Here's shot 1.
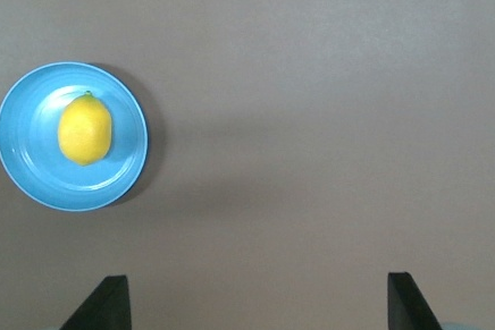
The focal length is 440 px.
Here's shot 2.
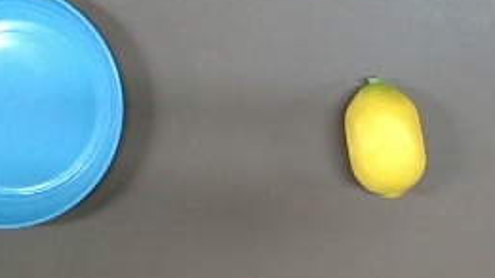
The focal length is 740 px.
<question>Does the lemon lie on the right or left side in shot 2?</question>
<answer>right</answer>
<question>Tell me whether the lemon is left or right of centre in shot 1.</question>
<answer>left</answer>
